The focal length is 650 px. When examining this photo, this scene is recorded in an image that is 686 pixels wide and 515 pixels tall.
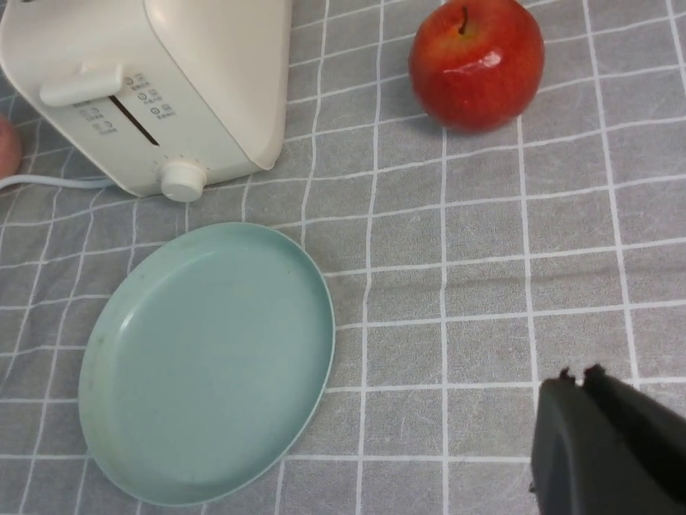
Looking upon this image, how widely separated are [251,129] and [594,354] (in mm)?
252

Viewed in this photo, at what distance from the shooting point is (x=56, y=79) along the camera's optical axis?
381mm

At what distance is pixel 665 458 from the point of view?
8.7 centimetres

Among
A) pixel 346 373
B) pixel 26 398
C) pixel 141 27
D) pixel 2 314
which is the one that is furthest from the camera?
pixel 2 314

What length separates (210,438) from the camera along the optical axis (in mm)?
406

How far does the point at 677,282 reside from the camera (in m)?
0.347

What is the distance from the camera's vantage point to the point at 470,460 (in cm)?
34.4

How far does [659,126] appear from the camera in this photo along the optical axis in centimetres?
39.2

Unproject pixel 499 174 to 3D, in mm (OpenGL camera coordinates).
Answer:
(100, 52, -416)

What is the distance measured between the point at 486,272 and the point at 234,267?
0.177 metres

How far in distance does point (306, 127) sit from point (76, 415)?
270 millimetres

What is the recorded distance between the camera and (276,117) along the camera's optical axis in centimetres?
46.3

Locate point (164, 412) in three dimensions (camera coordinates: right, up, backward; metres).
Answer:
(-0.118, -0.103, -0.426)

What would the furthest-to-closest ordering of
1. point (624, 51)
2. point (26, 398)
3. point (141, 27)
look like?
point (26, 398) → point (624, 51) → point (141, 27)

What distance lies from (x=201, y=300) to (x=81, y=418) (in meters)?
0.111

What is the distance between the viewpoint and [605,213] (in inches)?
14.95

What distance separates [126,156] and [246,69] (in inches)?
4.05

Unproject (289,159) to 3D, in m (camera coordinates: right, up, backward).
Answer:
(-0.041, 0.074, -0.488)

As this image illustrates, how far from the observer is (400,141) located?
0.459m

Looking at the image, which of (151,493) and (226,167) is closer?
(151,493)

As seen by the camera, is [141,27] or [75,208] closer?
[141,27]

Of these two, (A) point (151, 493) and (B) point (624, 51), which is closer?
(A) point (151, 493)

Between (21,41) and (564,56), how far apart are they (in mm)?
341
